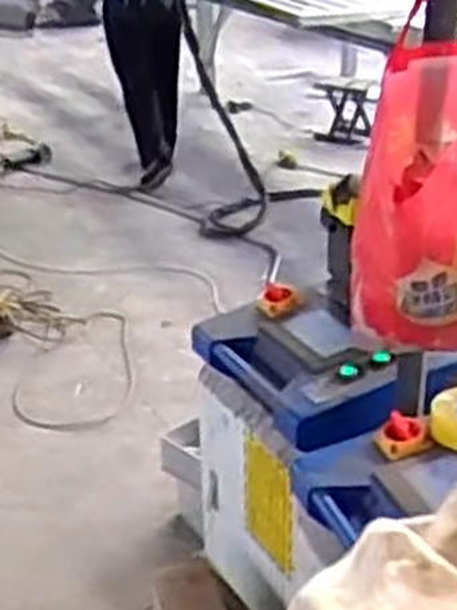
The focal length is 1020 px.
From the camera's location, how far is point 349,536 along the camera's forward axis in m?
1.376

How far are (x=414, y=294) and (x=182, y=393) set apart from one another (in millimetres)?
1686

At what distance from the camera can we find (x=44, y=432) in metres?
2.752

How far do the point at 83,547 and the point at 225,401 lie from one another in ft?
2.220

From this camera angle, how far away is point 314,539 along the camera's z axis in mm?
1460

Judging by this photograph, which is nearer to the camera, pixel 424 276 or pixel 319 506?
pixel 424 276

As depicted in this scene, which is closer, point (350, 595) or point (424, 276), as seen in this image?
point (350, 595)

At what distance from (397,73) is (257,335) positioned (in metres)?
0.655

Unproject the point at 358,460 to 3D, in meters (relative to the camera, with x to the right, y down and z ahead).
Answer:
(0.183, 0.218, 1.423)

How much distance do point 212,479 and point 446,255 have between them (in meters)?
0.958

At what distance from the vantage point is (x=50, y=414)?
284.0cm

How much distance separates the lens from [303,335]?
5.991 feet

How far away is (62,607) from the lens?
7.095 feet

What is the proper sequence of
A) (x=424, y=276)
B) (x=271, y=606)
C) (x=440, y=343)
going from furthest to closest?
1. (x=271, y=606)
2. (x=440, y=343)
3. (x=424, y=276)

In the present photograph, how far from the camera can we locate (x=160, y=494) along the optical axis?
2.489 metres

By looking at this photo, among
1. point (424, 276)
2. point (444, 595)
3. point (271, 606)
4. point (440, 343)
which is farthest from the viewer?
point (271, 606)

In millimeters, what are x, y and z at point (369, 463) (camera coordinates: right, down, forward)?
(198, 222, 1422)

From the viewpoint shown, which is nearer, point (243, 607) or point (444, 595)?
point (444, 595)

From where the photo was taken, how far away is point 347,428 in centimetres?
165.7

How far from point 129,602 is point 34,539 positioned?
0.332 meters

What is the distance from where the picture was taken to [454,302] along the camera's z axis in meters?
1.261

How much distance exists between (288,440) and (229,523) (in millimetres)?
345

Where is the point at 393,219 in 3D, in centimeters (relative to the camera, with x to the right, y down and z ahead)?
(18.5, -9.5, 115.7)
